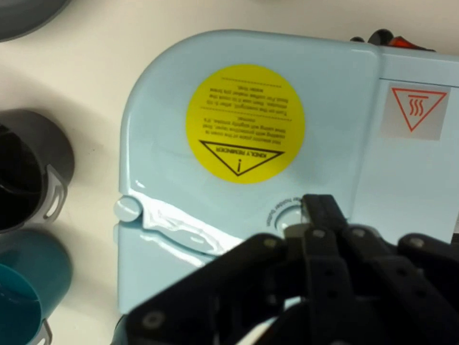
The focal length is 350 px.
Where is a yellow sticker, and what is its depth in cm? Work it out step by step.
Location: (245, 120)
Opposite edges: (192, 153), (297, 95)
Size in pixels = √((297 - 192)² + (153 - 95)²) = 120 px
Actual size ≈ 6.5 cm
Depth = focal length · actual size / size in pixels = 350 · 6.5 / 120 = 19.0 cm
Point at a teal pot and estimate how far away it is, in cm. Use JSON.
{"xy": [47, 263], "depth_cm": 40.6}
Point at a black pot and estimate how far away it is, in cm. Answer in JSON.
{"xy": [52, 139], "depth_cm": 36.1}
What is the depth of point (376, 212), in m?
0.211
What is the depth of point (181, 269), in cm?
21.5
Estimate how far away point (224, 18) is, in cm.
36.9
